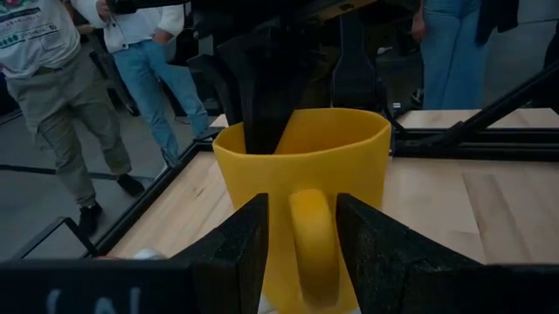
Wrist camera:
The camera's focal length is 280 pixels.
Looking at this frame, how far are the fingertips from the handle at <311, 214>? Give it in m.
approximately 0.004 m
